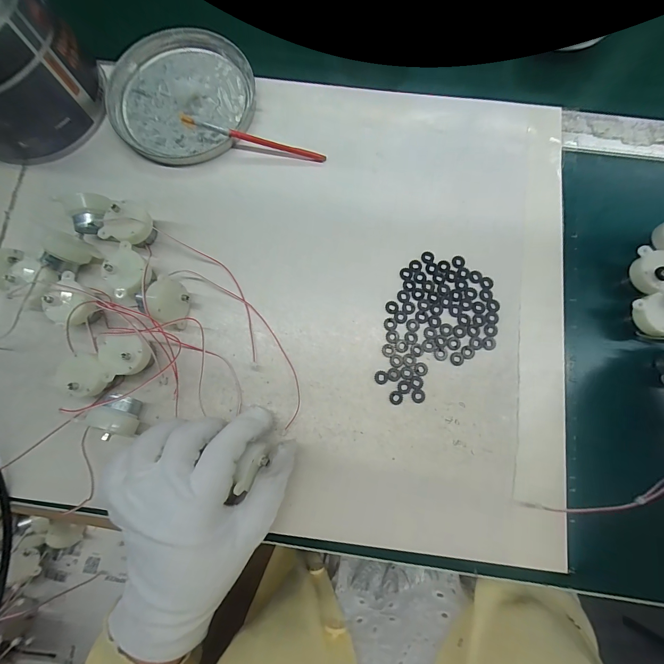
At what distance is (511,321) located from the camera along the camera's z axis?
26.1 cm

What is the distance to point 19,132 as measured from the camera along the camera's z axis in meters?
0.27

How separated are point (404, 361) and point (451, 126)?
216 millimetres

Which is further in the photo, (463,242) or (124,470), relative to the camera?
(463,242)

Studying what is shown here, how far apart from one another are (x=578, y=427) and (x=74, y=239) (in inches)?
16.54

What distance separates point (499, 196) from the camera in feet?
0.92

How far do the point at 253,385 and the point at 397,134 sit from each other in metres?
0.25

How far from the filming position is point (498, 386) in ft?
0.83

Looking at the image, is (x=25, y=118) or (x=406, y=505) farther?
(x=25, y=118)

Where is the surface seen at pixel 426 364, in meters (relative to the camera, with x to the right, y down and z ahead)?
(0.074, 0.026, 0.255)

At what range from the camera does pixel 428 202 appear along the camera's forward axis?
281 mm

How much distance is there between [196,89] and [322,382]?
0.29 meters

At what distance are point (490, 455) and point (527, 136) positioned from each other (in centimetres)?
27.5

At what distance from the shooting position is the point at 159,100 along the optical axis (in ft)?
0.99

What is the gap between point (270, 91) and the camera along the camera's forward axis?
0.30m

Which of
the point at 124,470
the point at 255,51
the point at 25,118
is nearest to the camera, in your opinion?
the point at 124,470

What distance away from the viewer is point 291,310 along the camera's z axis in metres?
0.27

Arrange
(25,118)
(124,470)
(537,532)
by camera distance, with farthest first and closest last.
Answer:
1. (25,118)
2. (537,532)
3. (124,470)

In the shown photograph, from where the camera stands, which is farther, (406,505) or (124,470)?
(406,505)

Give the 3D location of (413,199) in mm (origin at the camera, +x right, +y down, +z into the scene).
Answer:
(70, -115, 282)

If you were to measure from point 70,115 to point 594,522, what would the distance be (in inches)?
20.58

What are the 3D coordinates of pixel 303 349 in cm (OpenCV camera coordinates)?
(-2.3, 1.4, 25.9)

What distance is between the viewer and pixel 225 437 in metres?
0.21
